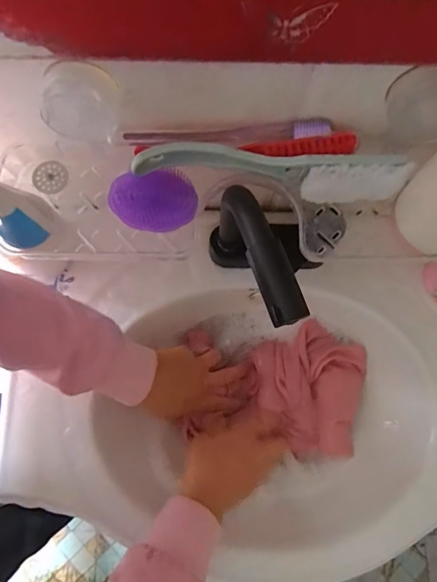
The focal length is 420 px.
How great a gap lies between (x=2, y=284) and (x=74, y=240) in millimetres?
71

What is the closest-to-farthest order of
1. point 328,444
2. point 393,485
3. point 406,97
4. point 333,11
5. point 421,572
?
point 333,11 < point 406,97 < point 393,485 < point 328,444 < point 421,572

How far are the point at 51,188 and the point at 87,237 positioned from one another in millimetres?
59

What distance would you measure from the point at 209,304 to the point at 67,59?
0.324m

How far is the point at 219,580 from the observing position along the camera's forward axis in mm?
439

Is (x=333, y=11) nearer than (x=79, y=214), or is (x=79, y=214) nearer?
(x=333, y=11)

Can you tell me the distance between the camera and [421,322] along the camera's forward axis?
1.659 ft

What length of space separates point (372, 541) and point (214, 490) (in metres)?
0.181

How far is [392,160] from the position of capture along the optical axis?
346 millimetres

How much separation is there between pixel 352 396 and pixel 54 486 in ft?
1.199

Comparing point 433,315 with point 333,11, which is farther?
point 433,315

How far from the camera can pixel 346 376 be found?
0.531 meters

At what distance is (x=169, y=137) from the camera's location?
0.353 m

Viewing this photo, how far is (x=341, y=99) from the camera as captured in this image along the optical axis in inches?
13.39

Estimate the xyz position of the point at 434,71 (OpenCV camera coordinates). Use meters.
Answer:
(0.152, -0.154, 0.295)

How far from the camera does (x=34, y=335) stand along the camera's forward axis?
0.385m

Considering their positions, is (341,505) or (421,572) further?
(421,572)

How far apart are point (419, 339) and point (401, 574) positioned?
960 millimetres

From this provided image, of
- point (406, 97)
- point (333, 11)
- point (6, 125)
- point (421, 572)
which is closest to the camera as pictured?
point (333, 11)

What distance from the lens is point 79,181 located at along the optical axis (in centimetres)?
39.3

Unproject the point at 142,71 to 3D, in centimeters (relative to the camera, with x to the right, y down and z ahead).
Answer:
(-5.5, -15.9, 30.4)

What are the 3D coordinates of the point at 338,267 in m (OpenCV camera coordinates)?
(0.146, -0.029, 0.510)

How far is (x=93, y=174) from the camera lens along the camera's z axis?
1.287 feet
